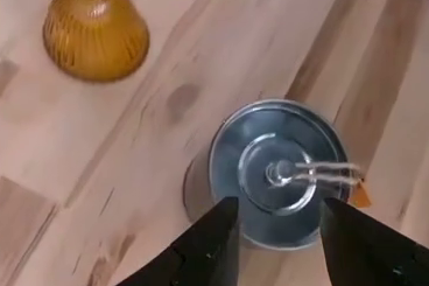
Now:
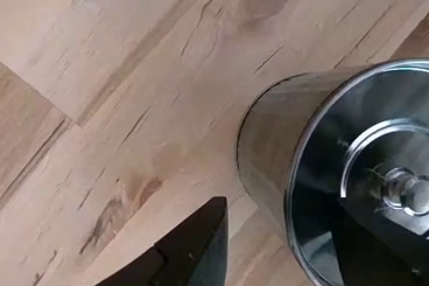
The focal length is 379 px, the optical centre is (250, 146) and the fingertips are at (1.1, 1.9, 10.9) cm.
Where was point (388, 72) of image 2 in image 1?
[254, 111]
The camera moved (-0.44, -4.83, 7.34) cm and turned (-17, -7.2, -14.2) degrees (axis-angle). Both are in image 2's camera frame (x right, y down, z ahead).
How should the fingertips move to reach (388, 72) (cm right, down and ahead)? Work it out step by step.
In image 1: (254, 111)
Lens distortion: small
Corrected for the turn = (254, 111) rotated by (17, 7.2, 14.2) degrees = (328, -1)
Disparity in y = -1 - 72 = -73 px
Pixels from centre = -1 - 146 = -147 px
Depth = (focal length * move down - pixels from centre * move ahead) / disparity = (379 * (-4.83) - (-147) * 7.34) / (-73) = (-1830.57 - (-1078.98)) / (-73) = -751.59 / (-73) = 10.3 cm
Right of the camera = (x - centre x) * depth / focal length = (388 - 250) * 10.3 / 379 = 3.8 cm
Down from the camera = (y - centre y) * depth / focal length = (72 - 146) * 10.3 / 379 = -2.0 cm
From the fingertips = (right, down, depth) - fingertips = (3.8, -2.0, 10.3) - (1.1, 1.9, 10.9) = (2.7, -3.9, -0.6) cm
If I closed now, would that point be between the fingertips? no
